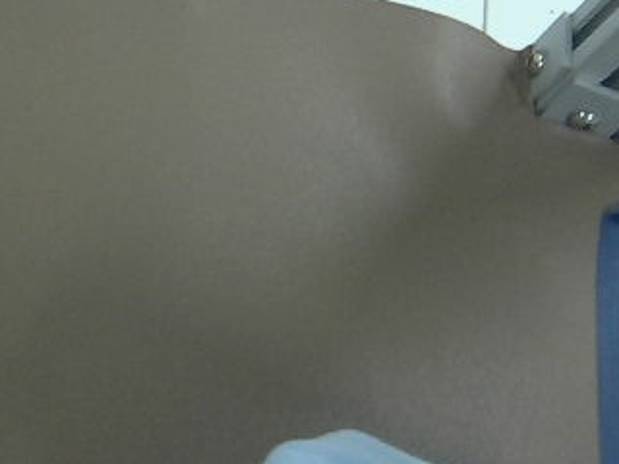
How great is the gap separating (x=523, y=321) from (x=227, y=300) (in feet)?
0.312

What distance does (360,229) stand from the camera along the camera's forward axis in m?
0.288

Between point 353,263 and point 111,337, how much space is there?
0.079 metres

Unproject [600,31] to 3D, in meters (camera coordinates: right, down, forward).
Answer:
(0.095, -0.066, 0.305)

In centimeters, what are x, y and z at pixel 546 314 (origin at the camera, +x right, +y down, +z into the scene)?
(7.3, 2.5, 29.8)

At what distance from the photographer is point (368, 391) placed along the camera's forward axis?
0.264 m

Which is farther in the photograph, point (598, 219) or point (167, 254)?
point (598, 219)

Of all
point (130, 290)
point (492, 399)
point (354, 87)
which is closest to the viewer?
point (130, 290)

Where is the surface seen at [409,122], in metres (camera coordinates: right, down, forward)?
(0.034, -0.038, 0.315)

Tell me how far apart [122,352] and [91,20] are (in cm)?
11.3

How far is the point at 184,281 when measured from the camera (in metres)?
0.258

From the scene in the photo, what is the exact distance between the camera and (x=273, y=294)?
0.267m

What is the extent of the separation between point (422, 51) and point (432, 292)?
0.095m

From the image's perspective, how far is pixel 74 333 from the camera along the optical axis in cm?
24.0

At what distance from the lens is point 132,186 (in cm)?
26.5

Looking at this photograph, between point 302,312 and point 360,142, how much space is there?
6.7 centimetres

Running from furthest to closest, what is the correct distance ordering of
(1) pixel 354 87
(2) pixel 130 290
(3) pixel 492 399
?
(1) pixel 354 87
(3) pixel 492 399
(2) pixel 130 290

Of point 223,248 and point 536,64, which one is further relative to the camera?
point 536,64

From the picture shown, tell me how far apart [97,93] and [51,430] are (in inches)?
4.14

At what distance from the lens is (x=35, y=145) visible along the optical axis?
25.9 cm

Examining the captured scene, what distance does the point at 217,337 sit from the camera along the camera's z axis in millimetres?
255

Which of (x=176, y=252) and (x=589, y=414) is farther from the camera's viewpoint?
(x=589, y=414)

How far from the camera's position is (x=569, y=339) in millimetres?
297
